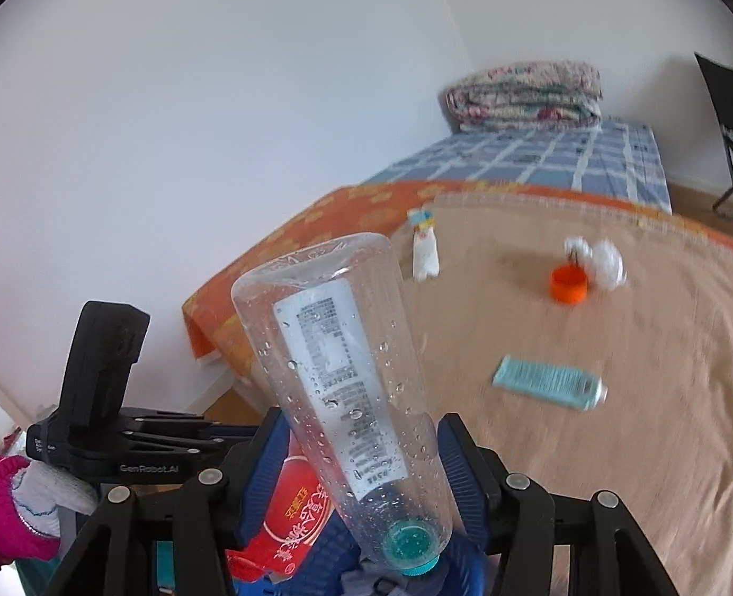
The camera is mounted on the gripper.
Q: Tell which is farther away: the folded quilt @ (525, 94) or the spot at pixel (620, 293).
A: My answer is the folded quilt @ (525, 94).
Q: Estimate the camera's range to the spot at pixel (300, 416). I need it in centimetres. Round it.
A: Depth: 10 centimetres.
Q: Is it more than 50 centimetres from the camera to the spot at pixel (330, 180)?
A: Yes
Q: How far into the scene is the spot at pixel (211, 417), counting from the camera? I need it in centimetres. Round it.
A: That's 87 centimetres.
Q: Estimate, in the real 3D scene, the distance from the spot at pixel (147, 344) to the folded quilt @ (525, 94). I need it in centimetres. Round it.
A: Around 169 centimetres.
